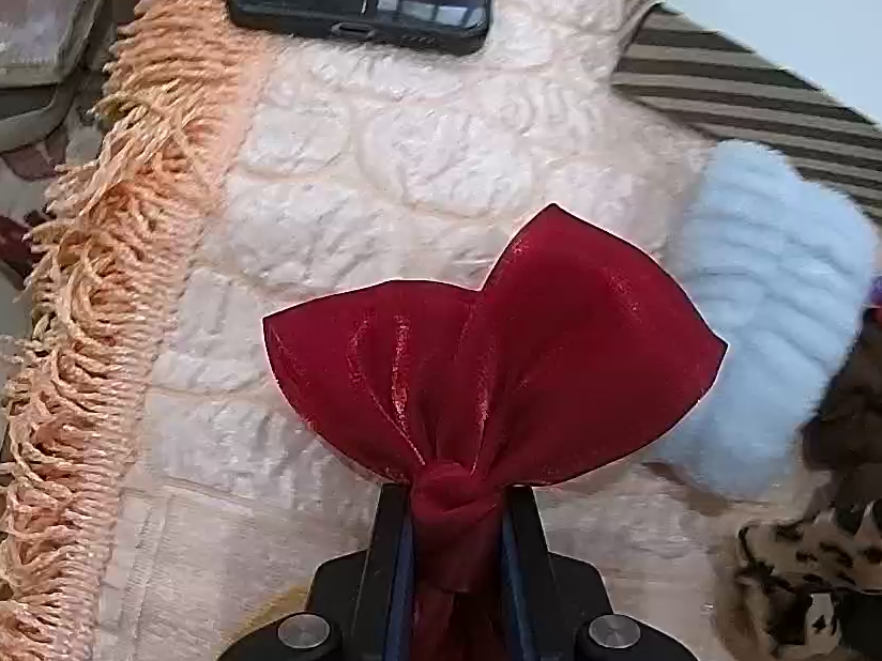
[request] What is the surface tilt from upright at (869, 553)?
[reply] 29°
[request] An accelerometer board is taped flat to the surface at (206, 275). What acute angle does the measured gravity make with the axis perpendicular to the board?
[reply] 0°
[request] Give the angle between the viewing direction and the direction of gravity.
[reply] 19°
